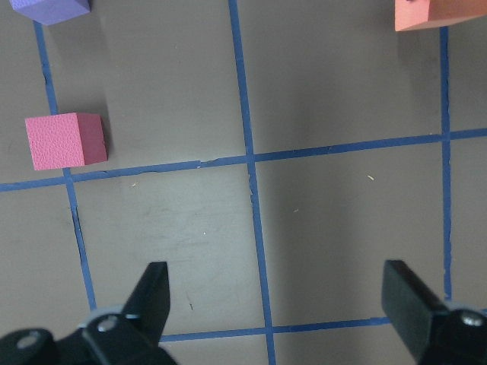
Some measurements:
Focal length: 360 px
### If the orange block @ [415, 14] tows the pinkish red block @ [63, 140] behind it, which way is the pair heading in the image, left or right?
right

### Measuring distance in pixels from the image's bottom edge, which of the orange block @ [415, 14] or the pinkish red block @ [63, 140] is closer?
the pinkish red block

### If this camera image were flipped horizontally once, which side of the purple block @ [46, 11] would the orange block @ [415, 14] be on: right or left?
left

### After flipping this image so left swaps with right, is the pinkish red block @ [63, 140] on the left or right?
right

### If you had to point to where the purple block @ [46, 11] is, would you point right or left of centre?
left

